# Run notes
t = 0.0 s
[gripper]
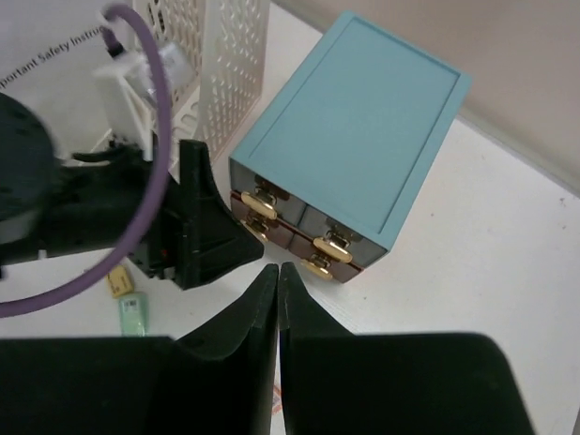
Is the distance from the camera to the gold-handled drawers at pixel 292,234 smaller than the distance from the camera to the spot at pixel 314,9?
Yes
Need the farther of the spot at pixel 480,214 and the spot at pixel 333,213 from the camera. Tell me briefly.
The spot at pixel 480,214 is further away.
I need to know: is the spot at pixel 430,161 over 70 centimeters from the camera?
No
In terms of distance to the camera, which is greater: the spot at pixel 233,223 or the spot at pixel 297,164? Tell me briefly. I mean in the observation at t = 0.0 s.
The farther one is the spot at pixel 297,164.
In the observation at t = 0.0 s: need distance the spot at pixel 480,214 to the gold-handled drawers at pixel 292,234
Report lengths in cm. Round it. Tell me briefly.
Somewhere around 29 centimeters.
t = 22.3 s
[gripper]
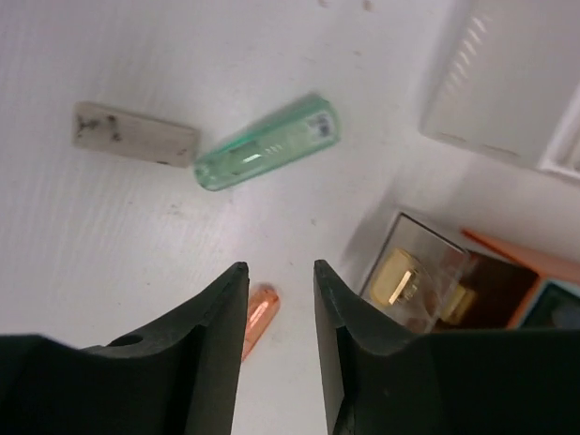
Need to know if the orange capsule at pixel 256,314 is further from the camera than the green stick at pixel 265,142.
Yes
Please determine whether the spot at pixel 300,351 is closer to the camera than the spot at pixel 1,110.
No
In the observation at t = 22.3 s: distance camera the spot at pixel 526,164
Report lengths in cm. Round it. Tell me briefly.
18 centimeters.
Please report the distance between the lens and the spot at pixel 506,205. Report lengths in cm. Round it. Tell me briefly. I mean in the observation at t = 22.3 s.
Maybe 30 centimeters.
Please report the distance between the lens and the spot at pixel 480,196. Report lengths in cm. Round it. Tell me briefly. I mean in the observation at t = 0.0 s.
It's roughly 52 centimeters from the lens.
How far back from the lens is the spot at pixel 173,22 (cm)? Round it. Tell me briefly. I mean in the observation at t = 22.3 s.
It's roughly 18 centimeters from the lens.
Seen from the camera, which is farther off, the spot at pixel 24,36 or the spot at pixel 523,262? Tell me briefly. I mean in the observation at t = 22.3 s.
My answer is the spot at pixel 523,262.
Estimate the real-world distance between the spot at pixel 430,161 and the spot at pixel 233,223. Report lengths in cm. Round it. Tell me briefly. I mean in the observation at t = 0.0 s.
approx 20 centimeters
